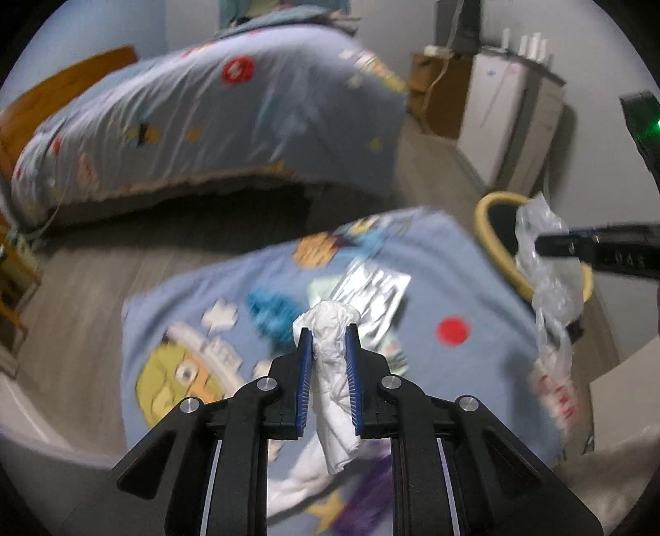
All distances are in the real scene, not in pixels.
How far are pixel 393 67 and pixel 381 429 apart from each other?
3.232 m

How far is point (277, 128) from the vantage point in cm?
45.6

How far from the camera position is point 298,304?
0.959ft

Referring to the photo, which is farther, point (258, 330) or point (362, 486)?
point (258, 330)

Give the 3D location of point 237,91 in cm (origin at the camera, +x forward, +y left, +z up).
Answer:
(41.2, 19.6, 38.2)

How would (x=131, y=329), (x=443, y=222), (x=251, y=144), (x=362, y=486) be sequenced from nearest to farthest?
(x=362, y=486) → (x=131, y=329) → (x=443, y=222) → (x=251, y=144)

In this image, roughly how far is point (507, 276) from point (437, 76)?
130.1cm

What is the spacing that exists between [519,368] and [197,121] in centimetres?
73.4

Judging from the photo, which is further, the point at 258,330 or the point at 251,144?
the point at 251,144

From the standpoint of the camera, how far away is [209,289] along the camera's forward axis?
29.9cm

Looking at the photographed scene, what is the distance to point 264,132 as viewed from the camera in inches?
18.31

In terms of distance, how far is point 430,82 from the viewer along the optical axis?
3.338ft

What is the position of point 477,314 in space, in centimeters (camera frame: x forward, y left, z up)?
(27.2, -18.1, -5.2)

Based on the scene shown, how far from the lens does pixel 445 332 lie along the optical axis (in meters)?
0.263

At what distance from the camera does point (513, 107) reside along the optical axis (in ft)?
1.770

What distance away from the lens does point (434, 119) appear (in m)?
1.170

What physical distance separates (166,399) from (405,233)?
1.221ft
